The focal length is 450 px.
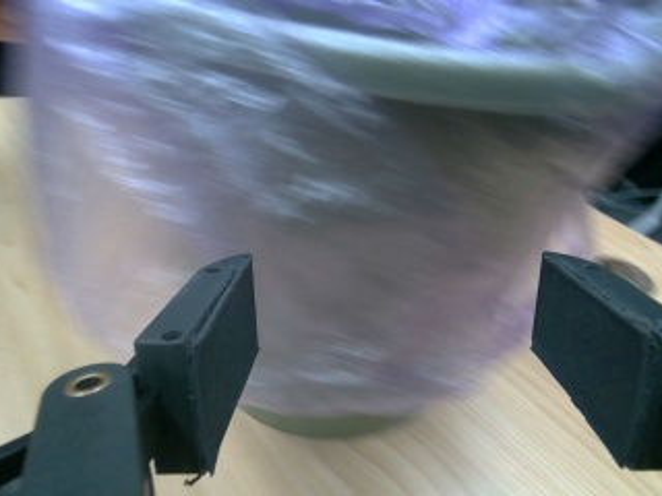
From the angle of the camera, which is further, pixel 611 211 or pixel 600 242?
pixel 611 211

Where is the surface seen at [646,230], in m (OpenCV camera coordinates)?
(1.179, -0.066, 1.608)

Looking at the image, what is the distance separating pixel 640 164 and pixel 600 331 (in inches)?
85.67

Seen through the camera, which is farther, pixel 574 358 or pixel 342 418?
pixel 342 418

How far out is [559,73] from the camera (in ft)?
0.35

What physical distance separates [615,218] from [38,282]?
1918 millimetres

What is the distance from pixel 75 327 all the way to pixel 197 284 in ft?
0.75

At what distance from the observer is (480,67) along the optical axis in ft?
0.33

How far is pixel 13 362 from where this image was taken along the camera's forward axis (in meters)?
0.25

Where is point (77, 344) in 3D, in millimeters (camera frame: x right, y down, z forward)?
(-145, 55, 264)

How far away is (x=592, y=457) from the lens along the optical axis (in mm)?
237

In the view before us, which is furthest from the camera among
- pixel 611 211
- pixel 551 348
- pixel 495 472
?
pixel 611 211

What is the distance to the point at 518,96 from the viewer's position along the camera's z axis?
0.345ft

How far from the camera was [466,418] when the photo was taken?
0.25 meters

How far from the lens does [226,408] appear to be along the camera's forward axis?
0.08m

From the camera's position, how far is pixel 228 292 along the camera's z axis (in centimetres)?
8.5
